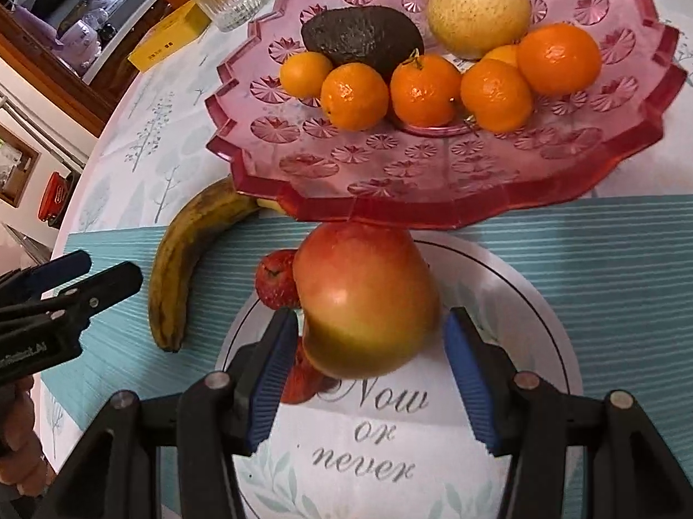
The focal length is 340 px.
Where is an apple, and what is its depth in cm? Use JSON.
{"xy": [367, 288], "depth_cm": 10.9}
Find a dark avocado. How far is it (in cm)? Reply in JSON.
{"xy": [380, 37], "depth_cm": 18.1}
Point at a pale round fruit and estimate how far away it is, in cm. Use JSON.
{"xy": [478, 8], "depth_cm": 15.2}
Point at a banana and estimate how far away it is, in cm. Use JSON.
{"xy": [219, 205], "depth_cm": 20.3}
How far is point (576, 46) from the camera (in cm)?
12.2
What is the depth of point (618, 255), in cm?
13.3
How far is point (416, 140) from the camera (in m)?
0.191
